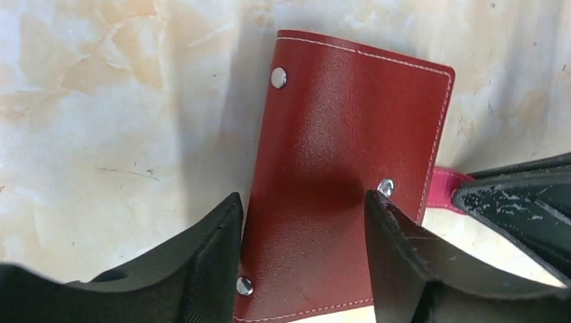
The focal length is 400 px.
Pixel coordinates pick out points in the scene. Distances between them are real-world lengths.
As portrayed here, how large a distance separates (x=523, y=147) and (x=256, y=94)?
6.04 inches

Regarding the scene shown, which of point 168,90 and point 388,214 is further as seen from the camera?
point 168,90

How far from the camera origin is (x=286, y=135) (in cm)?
13.5

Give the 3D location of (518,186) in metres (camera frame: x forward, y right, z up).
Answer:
(0.169, 0.101, -0.011)

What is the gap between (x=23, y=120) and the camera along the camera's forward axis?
12.8 centimetres

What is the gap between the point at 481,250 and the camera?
0.735 ft

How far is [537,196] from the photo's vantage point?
16.5 centimetres

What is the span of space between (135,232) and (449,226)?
0.502 feet

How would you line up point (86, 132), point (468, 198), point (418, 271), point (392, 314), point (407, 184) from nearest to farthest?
point (418, 271) → point (392, 314) → point (86, 132) → point (407, 184) → point (468, 198)

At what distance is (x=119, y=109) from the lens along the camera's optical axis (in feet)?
0.448

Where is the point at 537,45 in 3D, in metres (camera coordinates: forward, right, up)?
(0.194, 0.127, 0.059)

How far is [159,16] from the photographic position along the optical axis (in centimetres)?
13.2

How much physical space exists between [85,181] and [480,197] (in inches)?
6.45

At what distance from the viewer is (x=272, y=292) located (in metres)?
0.148

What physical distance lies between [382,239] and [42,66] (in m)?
0.114

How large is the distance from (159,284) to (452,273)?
5.3cm

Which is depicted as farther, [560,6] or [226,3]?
[560,6]

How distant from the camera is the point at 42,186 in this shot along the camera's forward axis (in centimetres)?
13.5

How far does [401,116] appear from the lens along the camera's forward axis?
0.499ft

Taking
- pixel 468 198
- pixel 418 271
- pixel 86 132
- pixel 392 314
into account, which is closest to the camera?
pixel 418 271

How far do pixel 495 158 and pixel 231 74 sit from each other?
14.6 cm

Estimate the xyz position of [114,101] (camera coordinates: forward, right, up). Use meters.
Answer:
(0.135, -0.057, 0.020)

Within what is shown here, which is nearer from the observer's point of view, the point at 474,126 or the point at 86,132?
the point at 86,132
